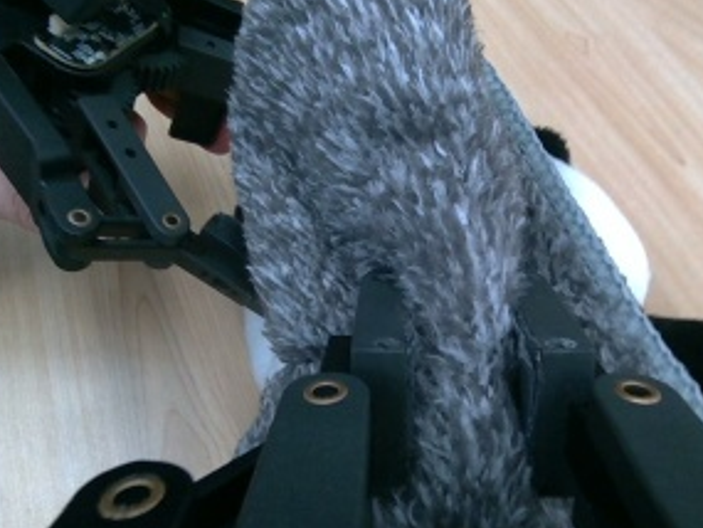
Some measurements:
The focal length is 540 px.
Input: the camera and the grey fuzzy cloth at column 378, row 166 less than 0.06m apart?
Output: nope
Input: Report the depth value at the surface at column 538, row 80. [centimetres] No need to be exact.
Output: approx. 31cm
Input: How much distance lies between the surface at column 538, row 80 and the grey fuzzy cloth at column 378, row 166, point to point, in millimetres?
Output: approx. 252mm
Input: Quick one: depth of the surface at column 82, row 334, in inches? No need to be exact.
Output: approx. 10in
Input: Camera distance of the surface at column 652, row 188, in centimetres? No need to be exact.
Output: approx. 27cm
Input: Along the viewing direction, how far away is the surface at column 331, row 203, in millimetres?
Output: approx. 101mm
